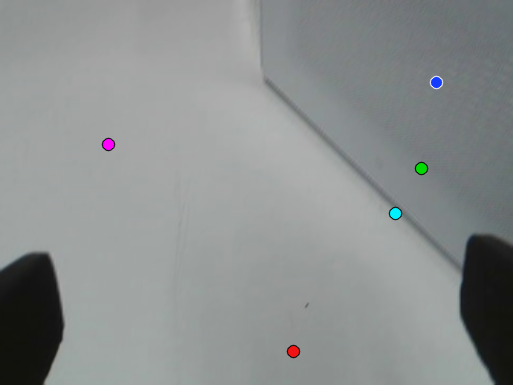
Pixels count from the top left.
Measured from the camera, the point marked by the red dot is 36.9 centimeters away.
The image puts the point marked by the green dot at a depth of 37.9 centimeters.
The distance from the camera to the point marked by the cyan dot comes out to 43.5 centimeters.
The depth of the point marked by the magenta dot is 49.2 centimeters.
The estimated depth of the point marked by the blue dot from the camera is 32.4 centimeters.
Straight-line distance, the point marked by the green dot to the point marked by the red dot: 15.8 centimeters.
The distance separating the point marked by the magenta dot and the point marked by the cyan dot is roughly 26.9 centimeters.
